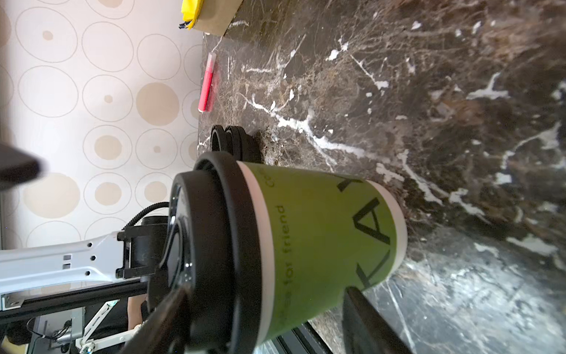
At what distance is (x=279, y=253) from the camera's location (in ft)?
0.316

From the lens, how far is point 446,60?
13.0 cm

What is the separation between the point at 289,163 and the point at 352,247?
14.6cm

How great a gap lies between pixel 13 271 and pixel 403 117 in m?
0.466

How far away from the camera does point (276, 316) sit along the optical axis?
0.098m

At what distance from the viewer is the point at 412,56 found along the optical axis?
0.145 meters

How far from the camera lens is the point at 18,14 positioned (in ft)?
1.480

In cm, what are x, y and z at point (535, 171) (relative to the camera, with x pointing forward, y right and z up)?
(10.5, 9.9, 0.2)

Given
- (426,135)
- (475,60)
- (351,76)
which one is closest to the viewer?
(475,60)

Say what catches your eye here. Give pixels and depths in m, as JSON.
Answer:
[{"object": "dark marble tabletop", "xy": [486, 94], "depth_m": 0.117}]

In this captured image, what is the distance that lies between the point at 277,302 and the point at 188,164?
0.664m

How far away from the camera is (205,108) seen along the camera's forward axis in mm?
558

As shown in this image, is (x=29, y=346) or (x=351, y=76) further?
(x=29, y=346)

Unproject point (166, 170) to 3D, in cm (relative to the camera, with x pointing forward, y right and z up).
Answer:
(66.7, -32.8, 1.9)

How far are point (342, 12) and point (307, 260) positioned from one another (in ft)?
0.582

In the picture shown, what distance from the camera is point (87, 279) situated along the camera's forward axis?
1.100 feet

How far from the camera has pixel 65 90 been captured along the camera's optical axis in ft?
1.694

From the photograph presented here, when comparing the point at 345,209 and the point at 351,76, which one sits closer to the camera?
the point at 345,209
